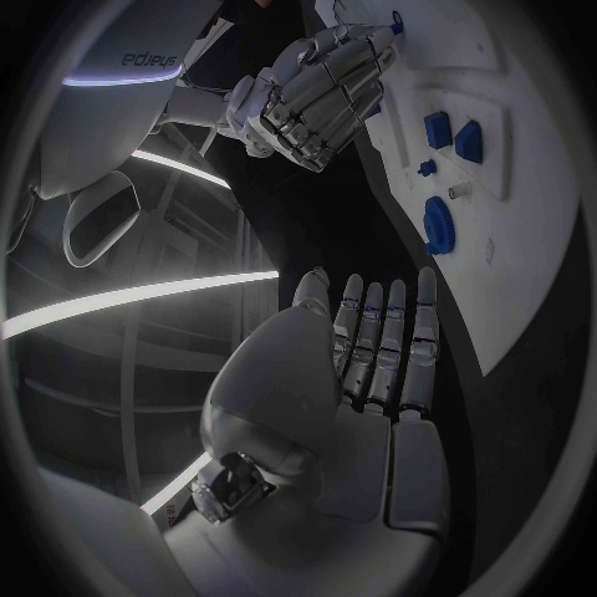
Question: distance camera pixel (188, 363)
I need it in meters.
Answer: 2.039 m

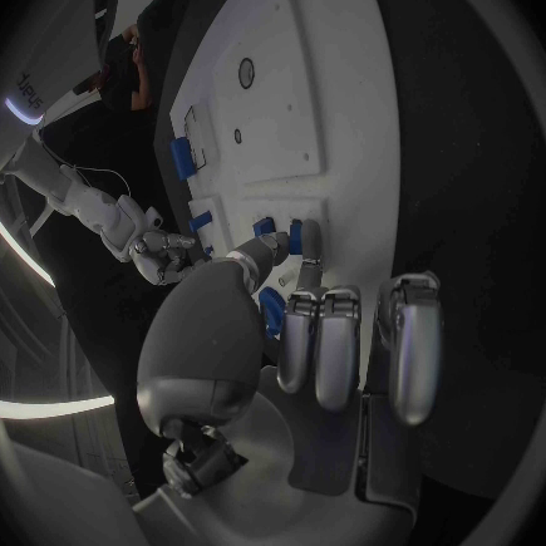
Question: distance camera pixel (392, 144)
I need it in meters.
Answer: 0.067 m

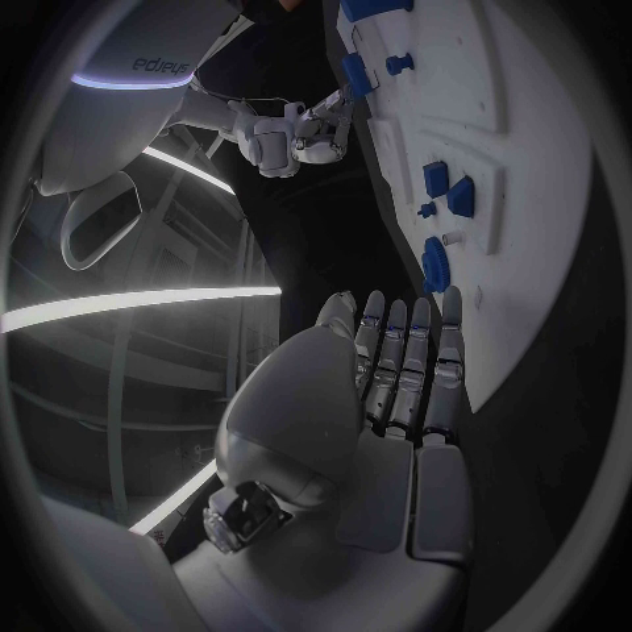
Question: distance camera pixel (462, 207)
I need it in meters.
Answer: 0.083 m

